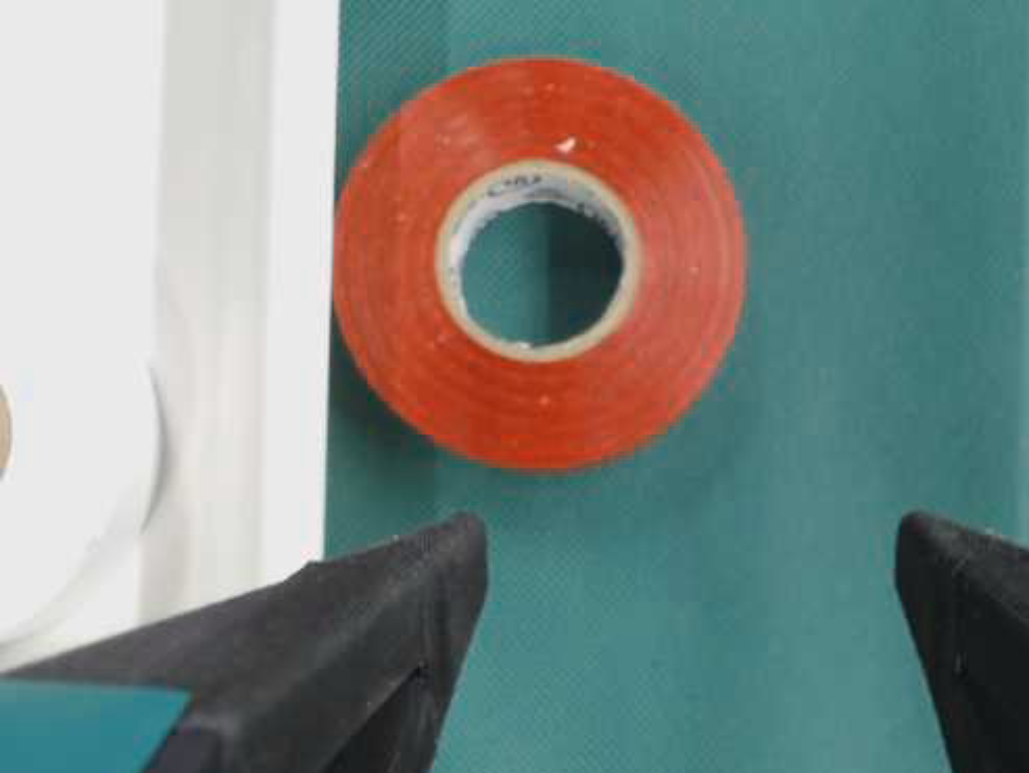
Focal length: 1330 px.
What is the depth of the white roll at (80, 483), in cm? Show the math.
Actual size ≈ 4.2 cm
Edges: (80, 358), (80, 596)
Size in the image = 596 − 358 = 238 px
Depth = focal length × actual size ÷ size in the image = 1330 × 4.2 ÷ 238 = 23.5 cm
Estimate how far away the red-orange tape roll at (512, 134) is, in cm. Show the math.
Actual size ≈ 7.4 cm
Edges: (539, 59), (539, 469)
Size in the image = 469 − 59 = 410 px
Depth = focal length × actual size ÷ size in the image = 1330 × 7.4 ÷ 410 = 24.0 cm
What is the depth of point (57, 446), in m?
0.229
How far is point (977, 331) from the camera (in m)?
0.259
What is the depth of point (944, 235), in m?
0.260
